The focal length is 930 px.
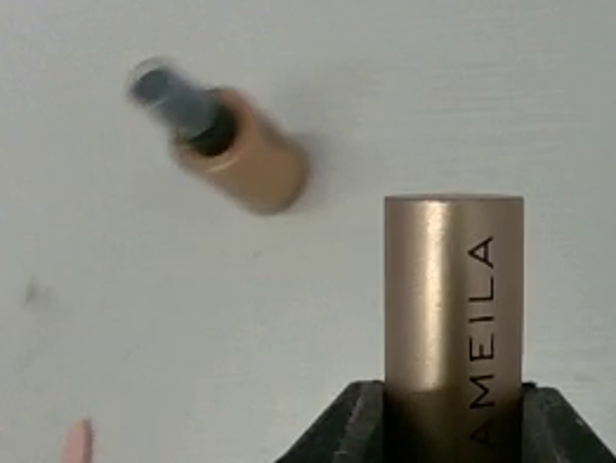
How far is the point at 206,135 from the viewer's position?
0.351 metres

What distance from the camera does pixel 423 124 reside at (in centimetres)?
38.9

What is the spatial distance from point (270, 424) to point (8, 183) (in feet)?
0.589

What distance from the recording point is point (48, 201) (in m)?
0.450

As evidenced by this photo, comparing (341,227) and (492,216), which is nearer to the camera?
(492,216)

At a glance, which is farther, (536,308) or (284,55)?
(284,55)

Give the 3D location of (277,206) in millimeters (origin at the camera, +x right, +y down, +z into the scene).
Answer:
(-12, -10, 398)

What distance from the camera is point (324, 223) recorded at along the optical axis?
0.393m

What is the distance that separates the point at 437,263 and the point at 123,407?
301 millimetres

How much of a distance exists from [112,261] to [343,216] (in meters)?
0.109

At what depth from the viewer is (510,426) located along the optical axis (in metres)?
0.132

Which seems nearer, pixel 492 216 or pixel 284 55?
pixel 492 216

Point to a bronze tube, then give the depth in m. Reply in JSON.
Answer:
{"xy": [454, 291], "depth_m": 0.128}

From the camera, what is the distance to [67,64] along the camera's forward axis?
0.469m

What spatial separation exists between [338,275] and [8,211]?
0.555 feet

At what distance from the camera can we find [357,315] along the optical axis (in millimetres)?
376

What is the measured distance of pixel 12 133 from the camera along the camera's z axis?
46.9cm

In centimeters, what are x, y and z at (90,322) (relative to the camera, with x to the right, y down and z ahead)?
(-9.3, 4.0, 42.3)
